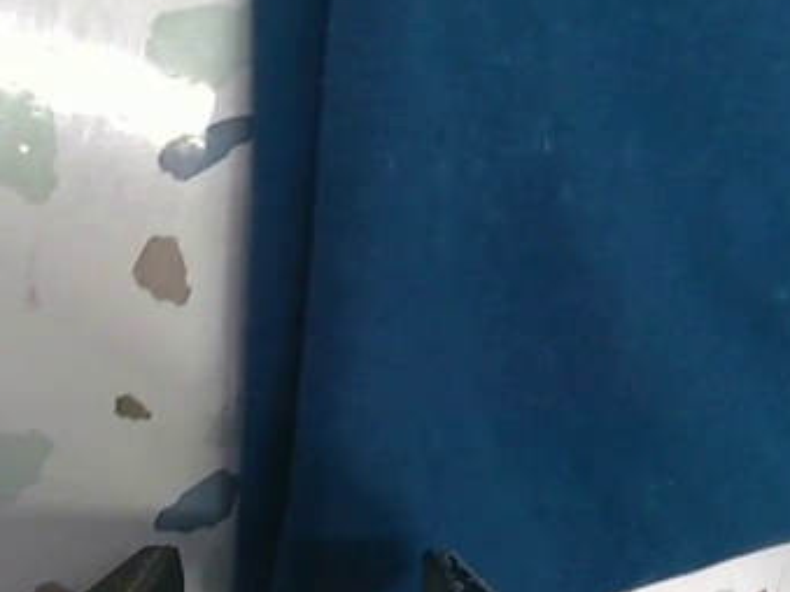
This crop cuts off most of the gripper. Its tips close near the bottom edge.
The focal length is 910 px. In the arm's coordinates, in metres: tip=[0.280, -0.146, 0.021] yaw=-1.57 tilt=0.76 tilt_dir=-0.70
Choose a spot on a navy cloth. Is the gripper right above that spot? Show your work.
Navy cloth: at (642, 143)
Going straight down, the gripper lands at: (282, 555)
Gap right in the picture ≈ 0.070 m
Gap up in the picture ≈ 0.067 m
Picture right, in the arm's axes = (cos(yaw), sin(yaw)) = (cos(-1.57), sin(-1.57)) = (0.001, -1.000)
Picture up, in the arm's axes = (-sin(yaw), cos(yaw)) = (1.000, 0.001)
Move = gap right * picture right + gap up * picture up = 0.070 * (0.001, -1.000) + 0.067 * (1.000, 0.001) = (0.067, -0.070) m
Target = tip + move = (0.280, -0.146) + (0.067, -0.070) = (0.347, -0.216) m
Length of the move = sqrt(0.067^2 + (-0.070)^2) = 0.097 m
Lined up (within 0.02 m)? 0.097 >= 0.02, so no
